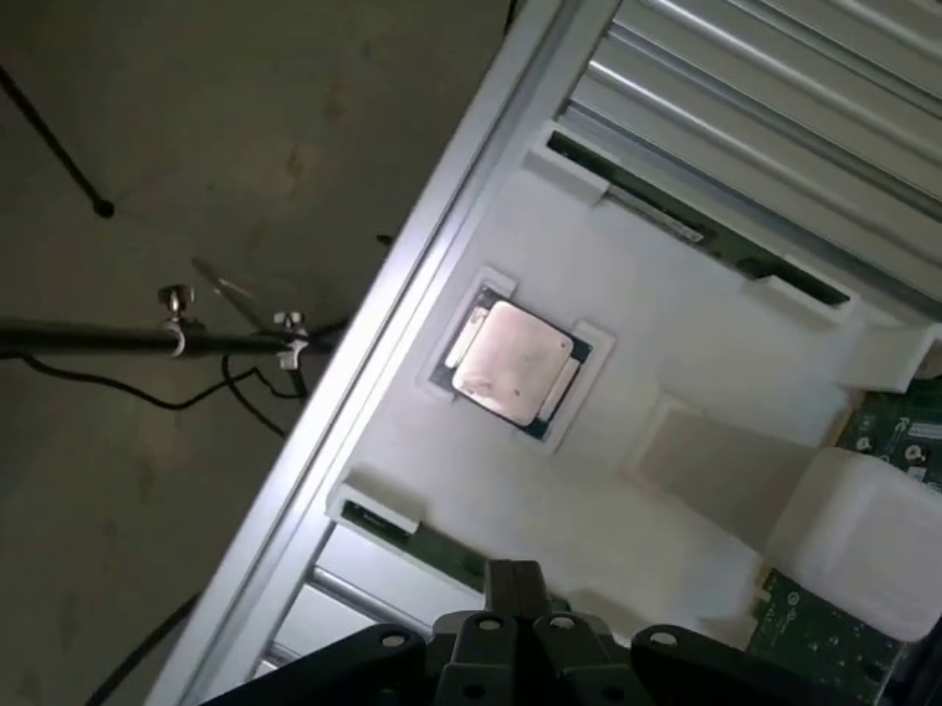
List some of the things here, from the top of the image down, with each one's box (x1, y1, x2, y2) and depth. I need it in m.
- black metal rod: [0, 66, 115, 219], 1.130 m
- white plastic holder: [524, 121, 620, 207], 0.235 m
- white plastic holder: [743, 254, 861, 328], 0.234 m
- silver CPU processor: [437, 290, 586, 438], 0.239 m
- black metal rod: [0, 319, 290, 357], 0.294 m
- white plastic holder: [839, 324, 942, 393], 0.227 m
- green circuit board: [746, 379, 942, 703], 0.209 m
- green circuit board: [341, 502, 571, 610], 0.237 m

